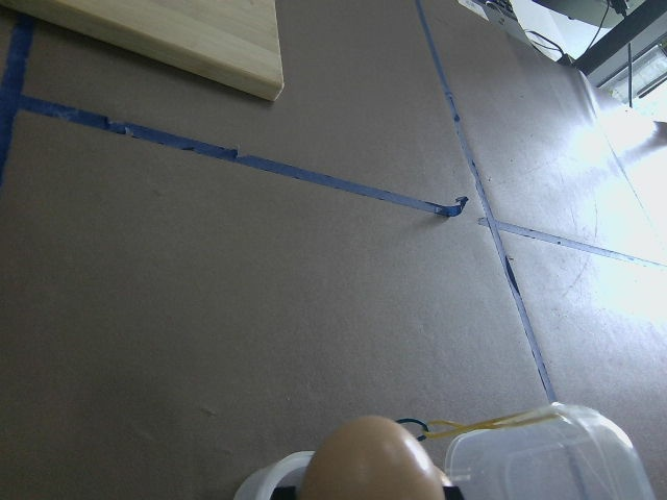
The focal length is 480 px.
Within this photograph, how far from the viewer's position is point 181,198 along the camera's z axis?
28.9cm

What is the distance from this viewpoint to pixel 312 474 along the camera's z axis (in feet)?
0.493

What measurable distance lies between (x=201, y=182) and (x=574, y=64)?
98.0cm

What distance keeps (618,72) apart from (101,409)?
118.4cm

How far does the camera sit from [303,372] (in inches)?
11.04

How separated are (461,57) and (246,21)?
35.1 cm

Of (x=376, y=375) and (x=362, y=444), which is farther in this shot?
(x=376, y=375)

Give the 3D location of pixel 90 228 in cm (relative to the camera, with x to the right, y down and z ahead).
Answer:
(-12.6, -1.2, 24.9)

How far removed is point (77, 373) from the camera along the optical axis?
215 mm

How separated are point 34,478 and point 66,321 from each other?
0.218ft

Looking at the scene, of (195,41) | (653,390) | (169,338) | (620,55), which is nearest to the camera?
(169,338)

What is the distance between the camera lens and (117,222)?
0.851 ft

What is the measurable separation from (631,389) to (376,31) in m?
0.455

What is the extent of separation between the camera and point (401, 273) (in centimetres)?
36.8

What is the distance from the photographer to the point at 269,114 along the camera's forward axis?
36.9 centimetres

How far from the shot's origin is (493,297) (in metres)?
0.420

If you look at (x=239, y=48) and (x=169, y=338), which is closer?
(x=169, y=338)

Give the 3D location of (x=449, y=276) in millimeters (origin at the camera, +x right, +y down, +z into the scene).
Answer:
(95, 20, 400)

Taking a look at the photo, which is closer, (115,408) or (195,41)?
(115,408)

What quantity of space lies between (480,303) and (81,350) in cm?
30.1

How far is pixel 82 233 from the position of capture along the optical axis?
24.6 centimetres

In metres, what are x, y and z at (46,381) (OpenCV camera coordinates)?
(-0.123, 0.055, 0.207)

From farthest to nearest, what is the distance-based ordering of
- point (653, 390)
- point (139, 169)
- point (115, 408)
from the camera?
point (653, 390)
point (139, 169)
point (115, 408)
